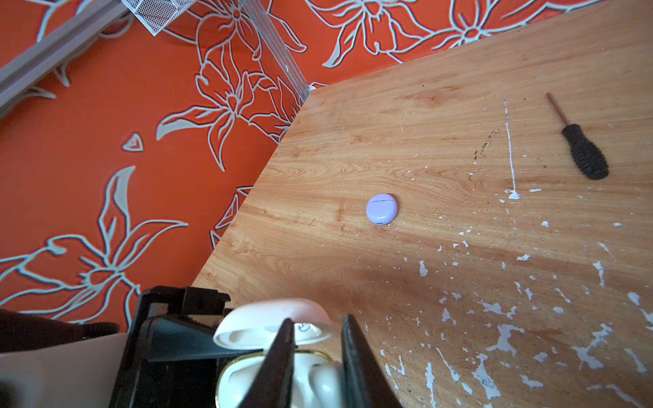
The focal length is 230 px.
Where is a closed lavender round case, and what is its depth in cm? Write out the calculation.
Pixel: (382, 208)
Opposite edges: (366, 209), (398, 209)
Size in pixels = 398 − 366 = 32 px
Real size ≈ 4.8 cm
Depth = focal length × real size / size in pixels = 230 × 4.8 / 32 = 34.5 cm
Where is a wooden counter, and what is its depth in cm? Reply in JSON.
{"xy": [423, 105], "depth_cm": 45.6}
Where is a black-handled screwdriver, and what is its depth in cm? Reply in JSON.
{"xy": [582, 151], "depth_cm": 25.9}
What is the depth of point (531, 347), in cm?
20.8
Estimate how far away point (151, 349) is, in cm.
12.3
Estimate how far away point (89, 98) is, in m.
0.44
